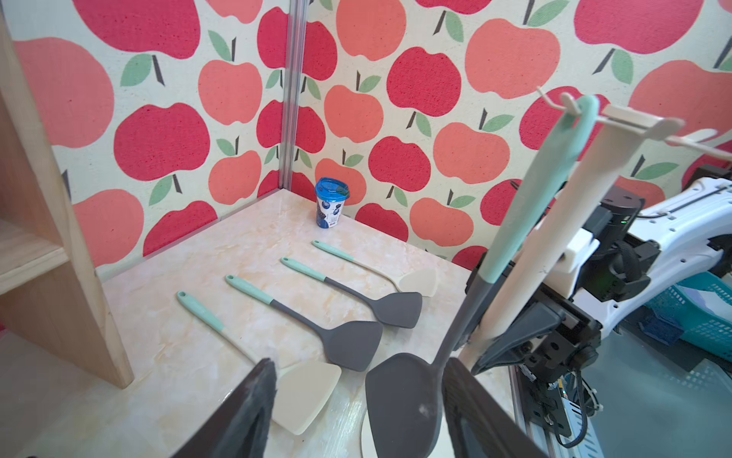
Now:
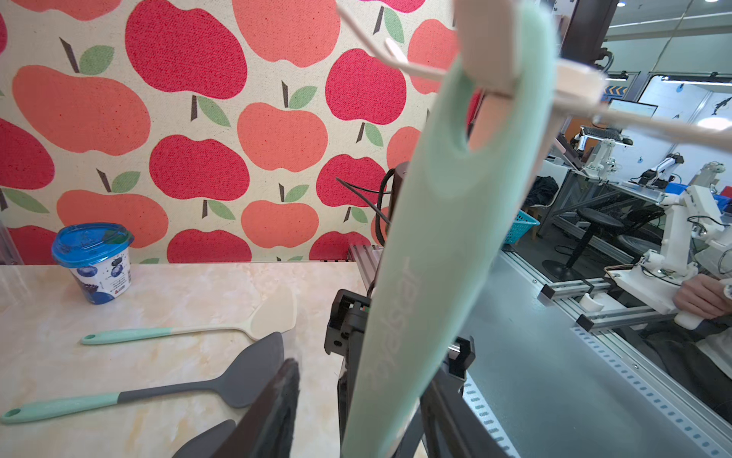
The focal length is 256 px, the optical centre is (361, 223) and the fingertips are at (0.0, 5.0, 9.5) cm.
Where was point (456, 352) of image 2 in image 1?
[574, 323]
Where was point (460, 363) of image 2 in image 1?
[575, 333]
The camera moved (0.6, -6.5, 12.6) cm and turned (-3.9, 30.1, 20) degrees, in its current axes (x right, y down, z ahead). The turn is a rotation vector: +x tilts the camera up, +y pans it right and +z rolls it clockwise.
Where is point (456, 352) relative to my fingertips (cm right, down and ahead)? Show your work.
Same point in image 1: (574, 323)
Lens distortion: small
Without the rotation = (574, 323) rotated by (3.9, -30.1, -20) degrees = (417, 244)
Shift in y = 244 - 352 = -108 px
Pixels from centre = 244 - 223 = 21 px
Depth = (focal length · move down - pixels from centre · move ahead) / shift = (256 · (-6.5) - 21 · 12.6) / (-108) = (-1664 - 264.6) / (-108) = -1928.6 / (-108) = 17.9 cm
Right of the camera ≈ 6.7 cm
Down from the camera ≈ 8.4 cm
Offset = (right, down, depth) - fingertips = (6.7, 8.4, 17.9) - (0.0, 5.0, 9.5) = (6.7, 3.4, 8.4) cm
Between the fingers? no
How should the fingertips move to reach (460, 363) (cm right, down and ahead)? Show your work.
Same point in image 1: (575, 333)
Lens distortion: small
Without the rotation = (575, 333) rotated by (3.9, -30.1, -20) degrees = (420, 250)
Shift in y = 250 - 363 = -113 px
Pixels from centre = 250 - 223 = 27 px
Depth = (focal length · move down - pixels from centre · move ahead) / shift = (256 · (-6.5) - 27 · 12.6) / (-113) = (-1664 - 340.2) / (-113) = -2004.2 / (-113) = 17.7 cm
Right of the camera ≈ 6.9 cm
Down from the camera ≈ 9.0 cm
Offset = (right, down, depth) - fingertips = (6.9, 9.0, 17.7) - (0.0, 5.0, 9.5) = (6.9, 4.0, 8.2) cm
Between the fingers? no
